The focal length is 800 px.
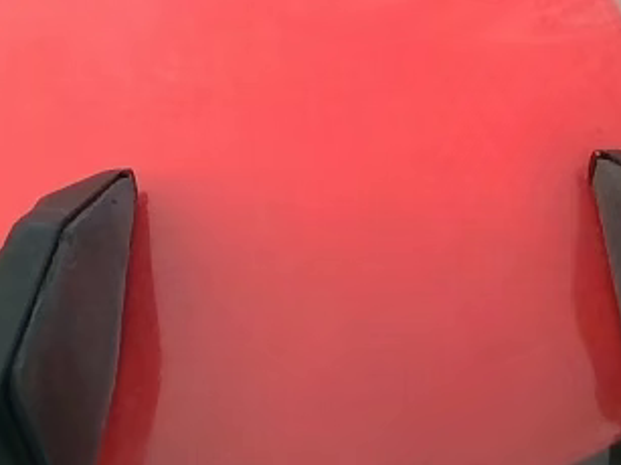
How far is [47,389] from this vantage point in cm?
8.8

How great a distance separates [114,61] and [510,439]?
0.098 meters

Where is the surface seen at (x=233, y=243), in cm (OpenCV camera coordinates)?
(-1.2, 0.2, 13.2)

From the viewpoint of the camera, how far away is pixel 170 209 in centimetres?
13.6

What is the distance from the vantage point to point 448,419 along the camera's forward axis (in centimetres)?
11.7

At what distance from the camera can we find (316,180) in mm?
137

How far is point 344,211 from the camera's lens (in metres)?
0.134

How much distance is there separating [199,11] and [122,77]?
2.1 centimetres

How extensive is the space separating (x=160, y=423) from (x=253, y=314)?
0.021 meters

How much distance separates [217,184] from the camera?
0.138m

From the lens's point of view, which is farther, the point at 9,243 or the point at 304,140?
the point at 304,140

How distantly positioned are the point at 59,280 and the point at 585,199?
8.4 cm

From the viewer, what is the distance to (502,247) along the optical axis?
0.420ft

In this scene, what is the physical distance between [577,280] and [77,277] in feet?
0.242

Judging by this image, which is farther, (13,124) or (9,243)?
(13,124)

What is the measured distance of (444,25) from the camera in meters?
0.152

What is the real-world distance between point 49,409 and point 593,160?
0.090 meters

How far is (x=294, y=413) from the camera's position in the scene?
0.118 metres

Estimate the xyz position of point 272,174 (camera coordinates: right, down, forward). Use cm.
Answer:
(-0.7, -1.0, 13.8)

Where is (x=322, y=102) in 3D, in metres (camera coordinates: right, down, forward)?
(0.002, -0.024, 0.145)
